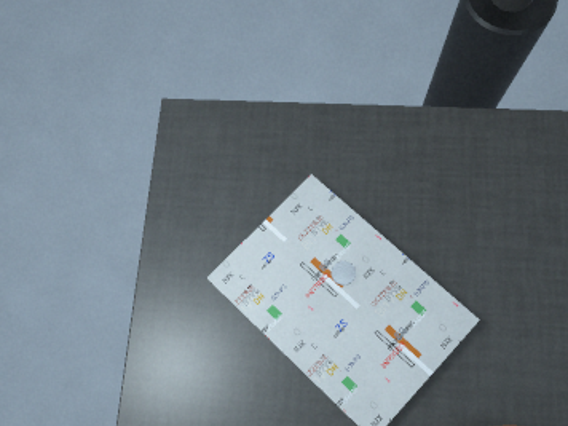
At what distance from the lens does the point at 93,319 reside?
4.148 feet

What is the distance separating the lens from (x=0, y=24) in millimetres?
1604

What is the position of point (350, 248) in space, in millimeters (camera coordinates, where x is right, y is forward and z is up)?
(57, 418, -32)

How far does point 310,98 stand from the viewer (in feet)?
4.713

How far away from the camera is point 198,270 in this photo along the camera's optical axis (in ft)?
1.455

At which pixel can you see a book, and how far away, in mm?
[343,324], 396 mm

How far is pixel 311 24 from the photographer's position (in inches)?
59.82

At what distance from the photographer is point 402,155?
1.530ft

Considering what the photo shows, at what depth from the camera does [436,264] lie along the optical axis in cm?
42.8

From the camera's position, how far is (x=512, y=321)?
0.406 meters

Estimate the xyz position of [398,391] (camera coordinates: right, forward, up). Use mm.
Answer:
(91, 374, -143)

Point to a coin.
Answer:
[343, 273]
